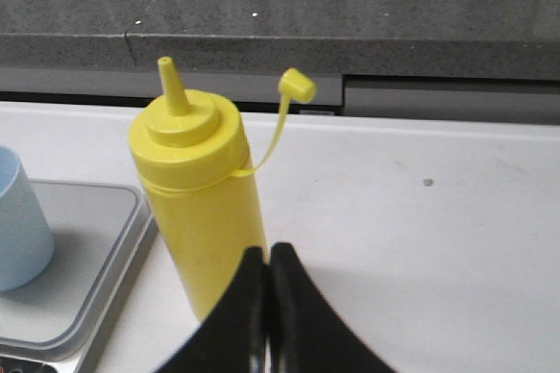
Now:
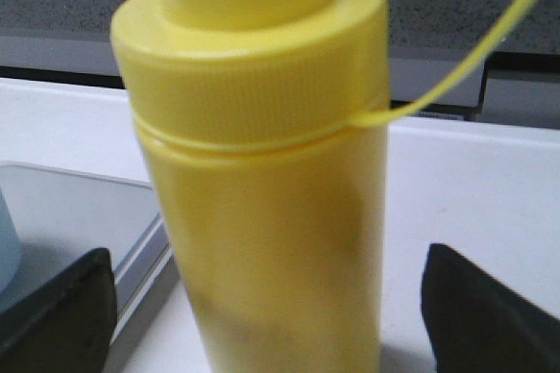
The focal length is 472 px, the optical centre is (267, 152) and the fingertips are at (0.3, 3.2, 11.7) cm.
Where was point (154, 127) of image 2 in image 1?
[149, 181]
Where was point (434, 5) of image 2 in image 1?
[302, 46]
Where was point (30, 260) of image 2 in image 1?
[59, 242]
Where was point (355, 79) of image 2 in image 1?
[230, 158]
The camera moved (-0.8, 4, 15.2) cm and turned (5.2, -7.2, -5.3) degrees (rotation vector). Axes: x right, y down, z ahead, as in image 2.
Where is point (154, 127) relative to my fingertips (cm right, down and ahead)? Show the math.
In image 1: (149, 181)
Lens distortion: small
Corrected for the turn = (149, 181) rotated by (-5.2, 7.2, 5.3) degrees = (206, 215)
Shift in y = 215 - 127 = 88 px
Pixels from centre = 215 - 152 = 63 px
Depth = (focal length * move down - pixels from centre * move ahead) / shift = (472 * 4 - 63 * 15.2) / 88 = (1888 - 957.6) / 88 = 930.4 / 88 = 10.6 cm
Right of the camera = (x - centre x) * depth / focal length = (154 - 267) * 10.6 / 472 = -2.5 cm
Down from the camera = (y - centre y) * depth / focal length = (127 - 152) * 10.6 / 472 = -0.6 cm
Offset = (right, down, depth) - fingertips = (-2.5, -0.6, 10.6) - (0.3, 3.2, 11.7) = (-2.8, -3.8, -1.1) cm
Between the fingers? no
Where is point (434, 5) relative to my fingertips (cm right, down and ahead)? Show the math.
In image 1: (302, 46)
Lens distortion: small
Corrected for the turn = (302, 46) rotated by (-5.2, 7.2, 5.3) degrees = (369, 95)
Shift in y = 95 - 5 = 90 px
Pixels from centre = 95 - 152 = -57 px
Depth = (focal length * move down - pixels from centre * move ahead) / shift = (472 * 4 - (-57) * 15.2) / 90 = (1888 - (-866.4)) / 90 = 2754.4 / 90 = 30.6 cm
Right of the camera: about 10.7 cm
Down from the camera: about -9.5 cm
Offset = (right, down, depth) - fingertips = (10.7, -9.5, 30.6) - (0.3, 3.2, 11.7) = (10.4, -12.7, 18.9) cm
Between the fingers? no
